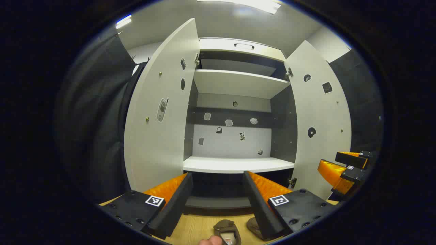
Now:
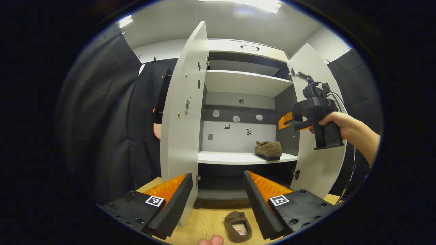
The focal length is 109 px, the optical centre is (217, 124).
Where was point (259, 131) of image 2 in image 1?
[253, 135]
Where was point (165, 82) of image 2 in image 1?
hidden
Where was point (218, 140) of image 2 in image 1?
[209, 145]
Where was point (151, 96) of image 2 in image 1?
hidden
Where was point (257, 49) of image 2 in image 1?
[252, 47]
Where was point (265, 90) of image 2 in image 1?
[260, 92]
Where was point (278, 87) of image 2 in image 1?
[275, 88]
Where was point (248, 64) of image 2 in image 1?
[242, 63]
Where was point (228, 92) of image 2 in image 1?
[221, 93]
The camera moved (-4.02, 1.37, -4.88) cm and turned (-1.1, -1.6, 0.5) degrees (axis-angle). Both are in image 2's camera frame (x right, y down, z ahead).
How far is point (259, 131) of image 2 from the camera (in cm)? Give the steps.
Match in image 1: (253, 135)
Lens distortion: small
Without the rotation = (253, 135) rotated by (1.1, 1.6, -0.5) degrees = (256, 133)
Shift in x = 256 - 259 = -3 px, too small to triangulate
Depth ≈ 81.0 cm
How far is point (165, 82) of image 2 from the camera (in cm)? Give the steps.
Match in image 1: hidden, so can't triangulate
Depth ≈ 102.9 cm
